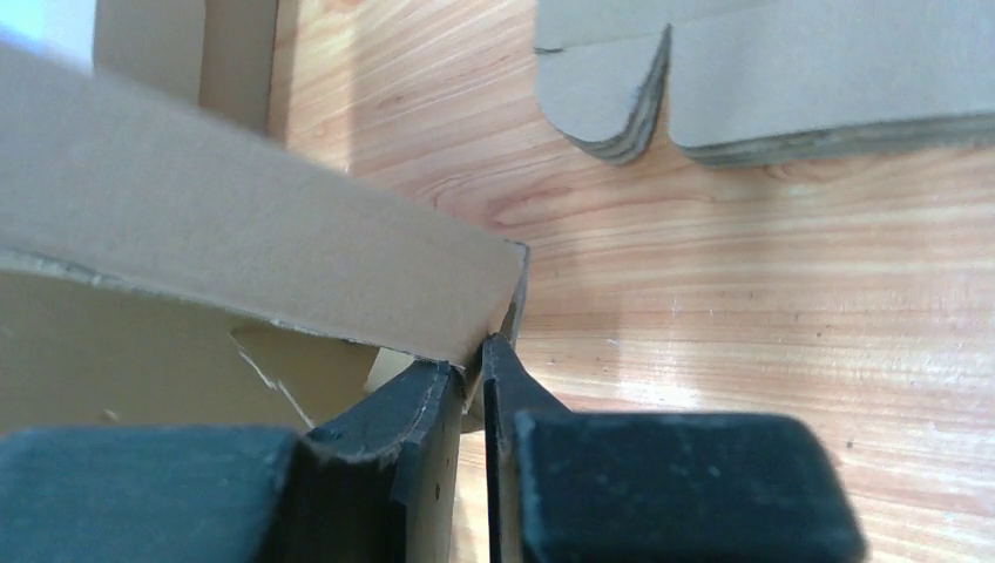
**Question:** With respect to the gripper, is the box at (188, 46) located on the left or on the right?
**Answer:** Left

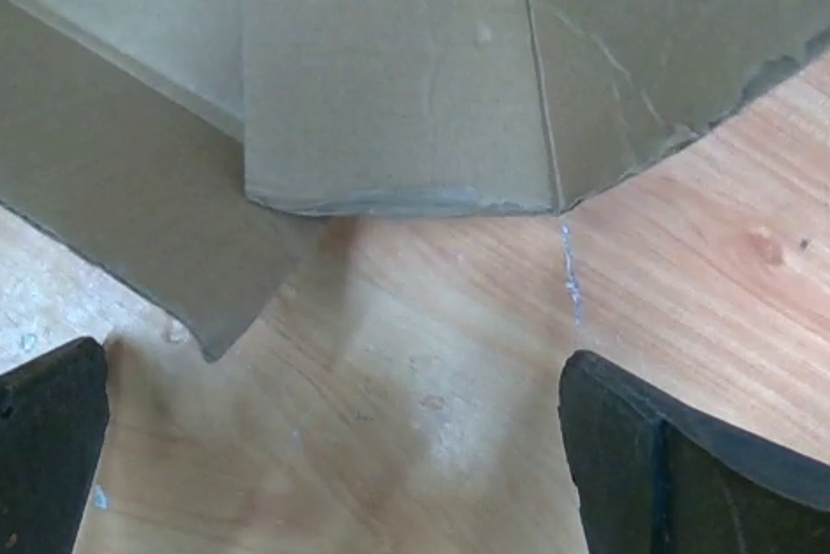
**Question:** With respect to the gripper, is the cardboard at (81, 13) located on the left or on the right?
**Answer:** Left

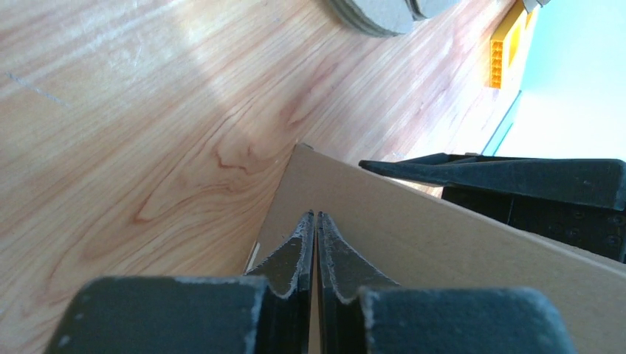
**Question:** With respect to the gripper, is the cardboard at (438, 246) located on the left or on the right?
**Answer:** Right

